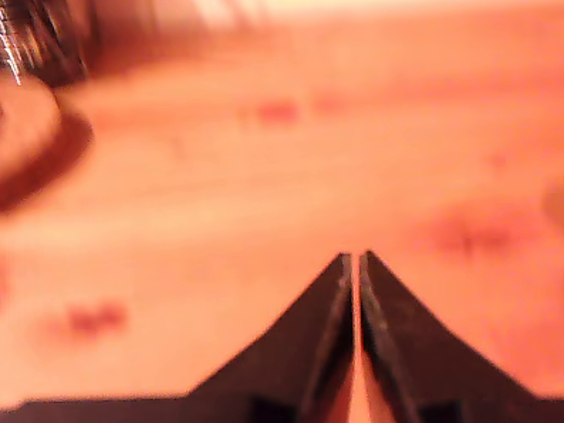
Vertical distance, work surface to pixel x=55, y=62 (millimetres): 45
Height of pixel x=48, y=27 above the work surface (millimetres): 79
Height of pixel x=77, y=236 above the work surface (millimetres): 0
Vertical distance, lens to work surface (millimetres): 299
